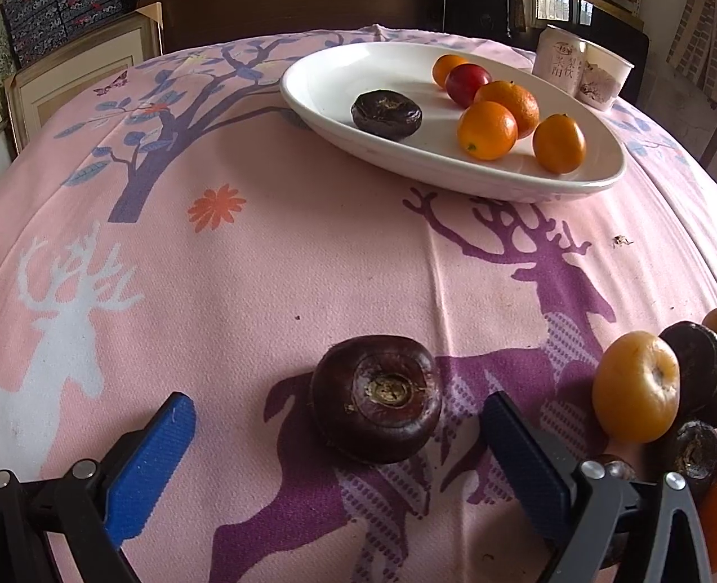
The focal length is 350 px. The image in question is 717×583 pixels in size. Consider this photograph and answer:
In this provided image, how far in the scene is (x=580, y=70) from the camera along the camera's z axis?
0.989ft

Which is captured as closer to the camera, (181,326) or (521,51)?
(181,326)

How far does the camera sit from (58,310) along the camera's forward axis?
0.12m

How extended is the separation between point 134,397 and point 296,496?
7.1 cm

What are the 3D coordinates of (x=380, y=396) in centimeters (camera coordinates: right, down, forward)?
(0.7, 3.0, 9.7)

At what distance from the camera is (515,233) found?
0.550 ft

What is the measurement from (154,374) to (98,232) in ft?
0.35

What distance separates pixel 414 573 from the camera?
0.08 metres

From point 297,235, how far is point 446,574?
14.9cm

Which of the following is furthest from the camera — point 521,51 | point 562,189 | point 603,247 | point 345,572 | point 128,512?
point 521,51

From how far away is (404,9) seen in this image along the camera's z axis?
818mm

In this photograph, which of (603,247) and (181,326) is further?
(603,247)

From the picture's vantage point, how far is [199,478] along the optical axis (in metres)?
0.09

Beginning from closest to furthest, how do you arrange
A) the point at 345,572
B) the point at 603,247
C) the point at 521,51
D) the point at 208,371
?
the point at 345,572 → the point at 208,371 → the point at 603,247 → the point at 521,51

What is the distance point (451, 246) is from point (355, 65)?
0.704 feet

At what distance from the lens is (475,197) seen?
0.18 m

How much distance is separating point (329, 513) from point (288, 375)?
0.164 ft

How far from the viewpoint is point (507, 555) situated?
0.08 m

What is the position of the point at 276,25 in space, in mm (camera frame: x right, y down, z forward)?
(-234, -813, 804)

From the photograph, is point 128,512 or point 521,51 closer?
point 128,512

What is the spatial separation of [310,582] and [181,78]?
44.8 cm

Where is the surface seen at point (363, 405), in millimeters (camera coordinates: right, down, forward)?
(2, 32, 95)

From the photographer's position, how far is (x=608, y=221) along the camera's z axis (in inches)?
7.26
